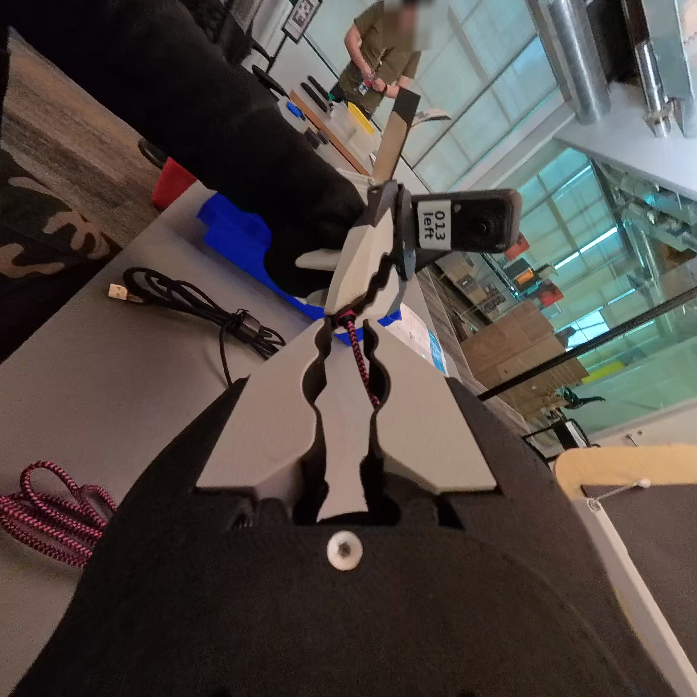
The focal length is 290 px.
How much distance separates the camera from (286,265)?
0.797ft

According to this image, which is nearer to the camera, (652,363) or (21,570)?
(21,570)

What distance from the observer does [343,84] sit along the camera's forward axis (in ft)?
7.398

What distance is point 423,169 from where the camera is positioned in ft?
15.198

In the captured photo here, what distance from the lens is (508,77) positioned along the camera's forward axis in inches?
153.87

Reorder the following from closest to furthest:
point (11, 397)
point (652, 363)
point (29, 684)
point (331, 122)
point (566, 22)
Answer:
point (29, 684) < point (11, 397) < point (331, 122) < point (566, 22) < point (652, 363)

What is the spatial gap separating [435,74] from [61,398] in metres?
5.337

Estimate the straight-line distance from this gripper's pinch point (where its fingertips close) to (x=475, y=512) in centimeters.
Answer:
10.8

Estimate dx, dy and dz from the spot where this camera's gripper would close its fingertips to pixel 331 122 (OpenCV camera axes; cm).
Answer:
(-9.2, -123.0, 146.0)

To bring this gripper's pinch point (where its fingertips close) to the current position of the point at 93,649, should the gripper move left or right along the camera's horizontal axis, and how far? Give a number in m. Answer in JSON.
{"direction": "left", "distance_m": 0.035}

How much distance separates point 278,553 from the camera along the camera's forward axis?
0.049 metres

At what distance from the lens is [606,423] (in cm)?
419.8

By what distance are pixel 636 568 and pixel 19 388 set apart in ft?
1.784

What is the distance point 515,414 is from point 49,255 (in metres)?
4.547

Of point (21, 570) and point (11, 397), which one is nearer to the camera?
point (21, 570)

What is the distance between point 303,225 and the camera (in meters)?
0.244

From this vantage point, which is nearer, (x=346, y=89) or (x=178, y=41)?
(x=178, y=41)

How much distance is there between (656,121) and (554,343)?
7.827 feet

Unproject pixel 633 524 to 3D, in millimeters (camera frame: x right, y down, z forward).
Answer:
(313, 193, 321)

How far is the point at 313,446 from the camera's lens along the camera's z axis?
0.072 metres

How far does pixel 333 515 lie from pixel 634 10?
4.843 metres

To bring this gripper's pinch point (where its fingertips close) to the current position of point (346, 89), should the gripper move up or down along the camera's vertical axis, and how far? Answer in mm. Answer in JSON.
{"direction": "up", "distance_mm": 1993}

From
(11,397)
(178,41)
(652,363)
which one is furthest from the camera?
(652,363)

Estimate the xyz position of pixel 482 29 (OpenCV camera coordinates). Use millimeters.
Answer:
(1652, -3917, 3592)

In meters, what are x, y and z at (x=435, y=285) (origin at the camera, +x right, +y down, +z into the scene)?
(1.436, -1.030, 4.811)

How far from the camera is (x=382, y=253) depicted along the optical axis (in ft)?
0.627

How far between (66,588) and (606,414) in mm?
5672
